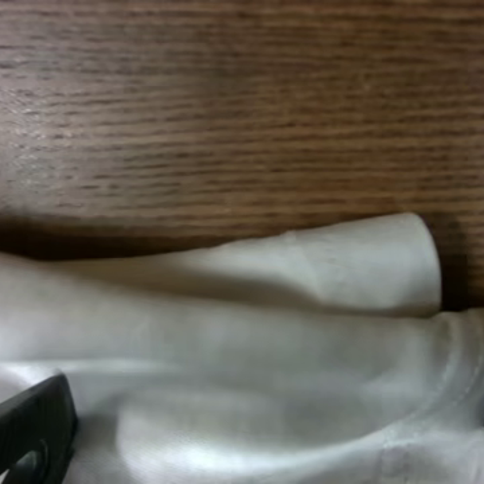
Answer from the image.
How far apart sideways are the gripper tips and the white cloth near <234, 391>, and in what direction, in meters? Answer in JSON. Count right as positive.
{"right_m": -0.012}
